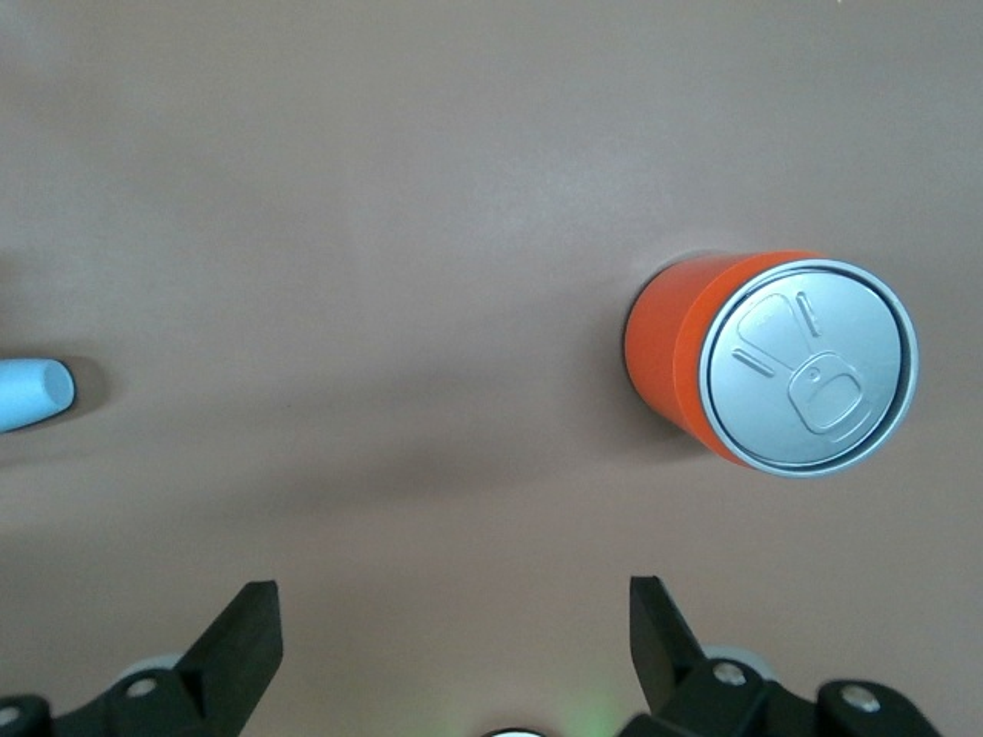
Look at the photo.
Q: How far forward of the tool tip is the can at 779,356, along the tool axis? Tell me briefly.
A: Looks like 27.3 cm.
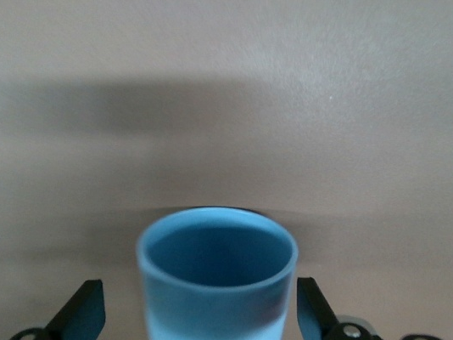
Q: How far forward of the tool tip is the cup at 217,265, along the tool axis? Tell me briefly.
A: Looks like 2.8 cm.
